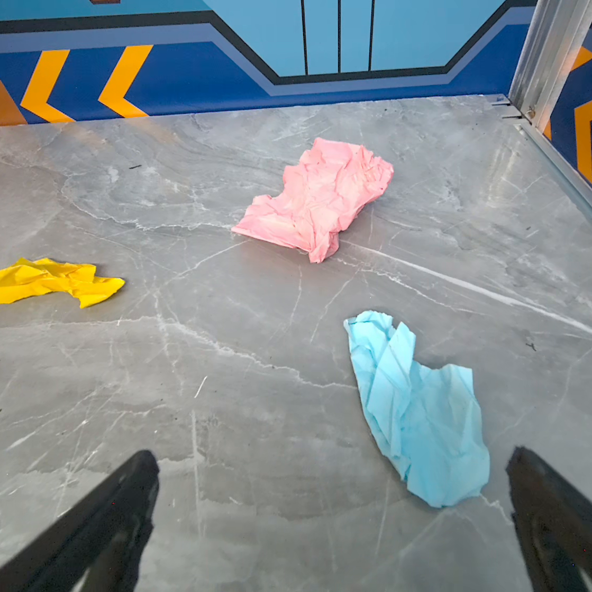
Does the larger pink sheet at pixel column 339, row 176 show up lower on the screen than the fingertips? No.
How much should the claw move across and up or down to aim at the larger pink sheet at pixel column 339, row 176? 0.8 centimetres right and 2.6 centimetres up.
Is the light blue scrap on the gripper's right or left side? Right.
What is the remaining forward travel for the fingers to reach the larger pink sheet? About 19.0 centimetres.
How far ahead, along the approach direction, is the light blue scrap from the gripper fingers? About 6.4 centimetres.
